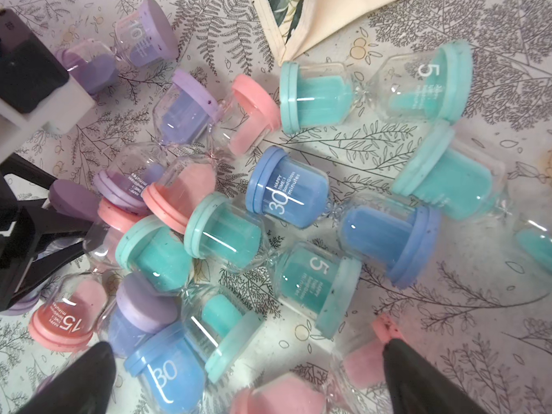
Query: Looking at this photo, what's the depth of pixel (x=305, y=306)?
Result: 0.151 m.
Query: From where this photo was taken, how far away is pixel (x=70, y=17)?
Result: 0.277 m.
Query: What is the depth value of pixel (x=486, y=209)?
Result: 0.151 m.
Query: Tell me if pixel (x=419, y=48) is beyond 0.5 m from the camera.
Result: No.
